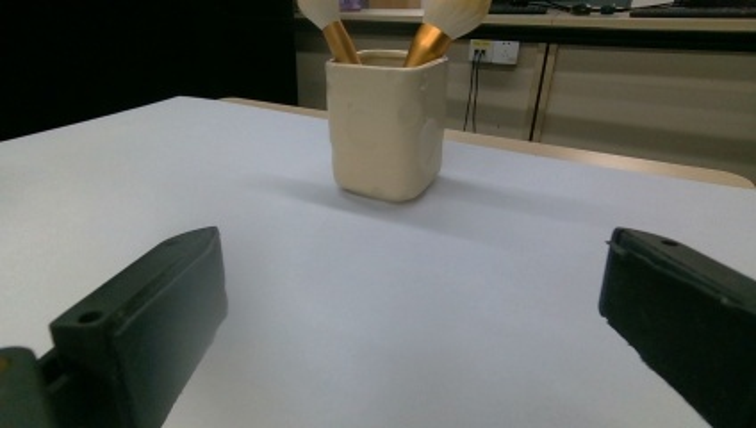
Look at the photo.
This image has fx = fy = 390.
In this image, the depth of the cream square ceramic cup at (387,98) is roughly 11 in.
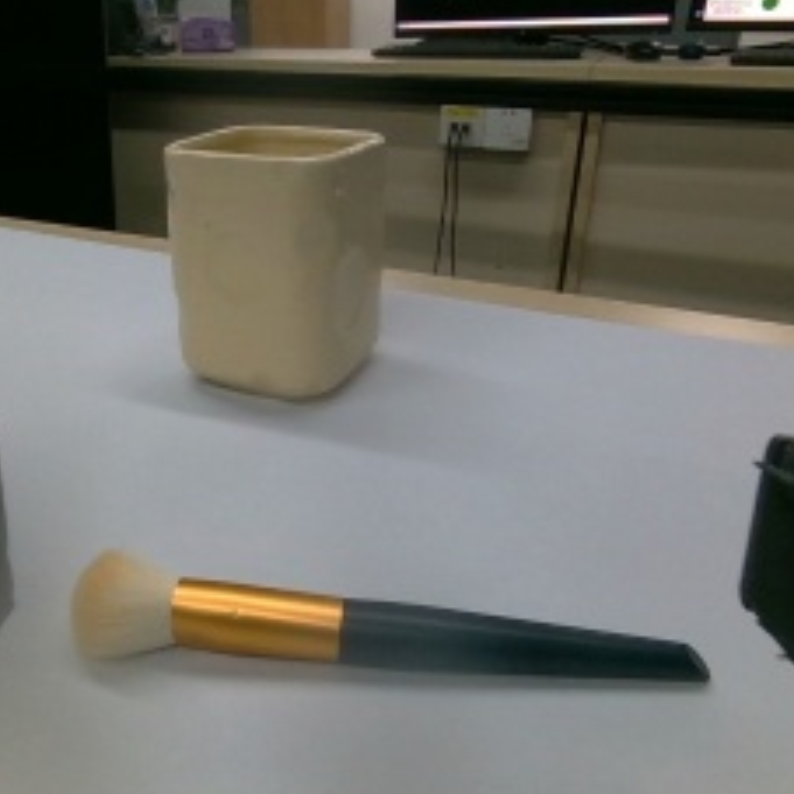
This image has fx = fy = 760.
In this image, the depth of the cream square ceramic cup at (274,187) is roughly 12 in.
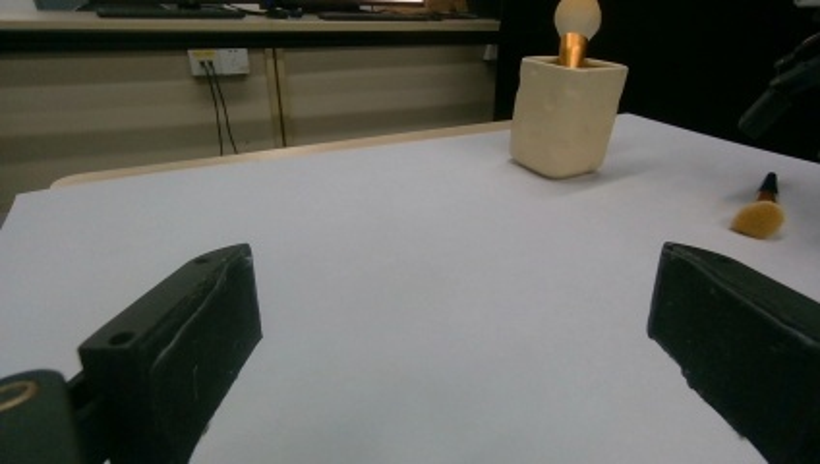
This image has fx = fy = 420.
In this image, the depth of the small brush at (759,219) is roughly 13 in.
